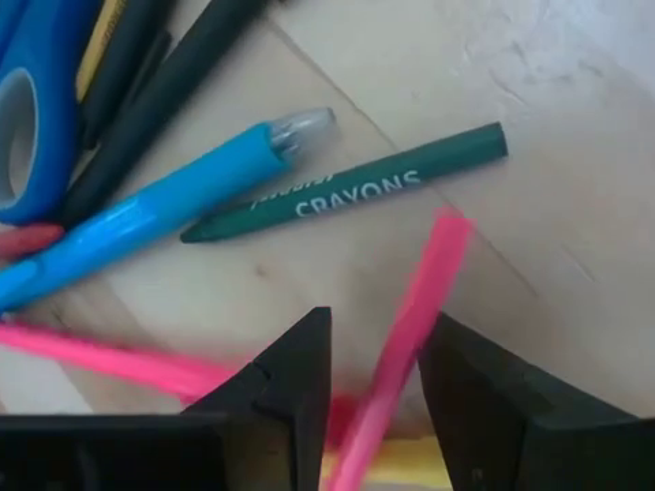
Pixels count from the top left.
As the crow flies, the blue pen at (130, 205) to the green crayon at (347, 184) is 61 millimetres.
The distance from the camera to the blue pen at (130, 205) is 122 millimetres.
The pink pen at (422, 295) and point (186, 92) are 83 millimetres apart.
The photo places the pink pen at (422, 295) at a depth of 101 millimetres.
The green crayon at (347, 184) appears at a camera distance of 106 millimetres.
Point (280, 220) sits 115 millimetres from the camera.
